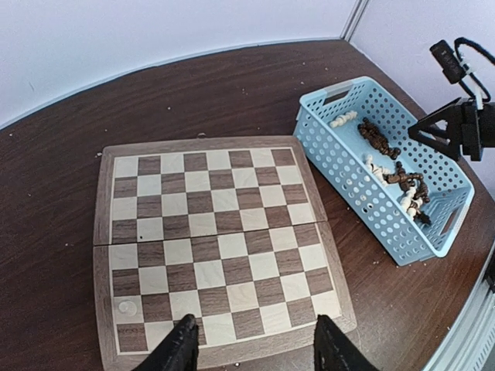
### Which is more near to the fingers, the board at (212, 229) or the blue basket at (337, 151)? Return JSON.
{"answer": "board"}

